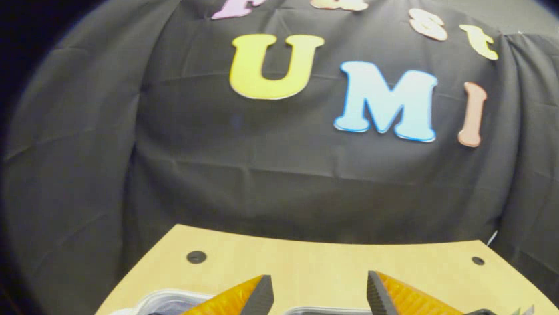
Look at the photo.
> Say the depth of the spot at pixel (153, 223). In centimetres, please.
Estimated at 103.2 cm.
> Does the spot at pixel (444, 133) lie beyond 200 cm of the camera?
No
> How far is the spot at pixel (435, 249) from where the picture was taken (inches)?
Roughly 25.5 in from the viewpoint.
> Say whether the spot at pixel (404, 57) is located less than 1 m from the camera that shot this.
Yes
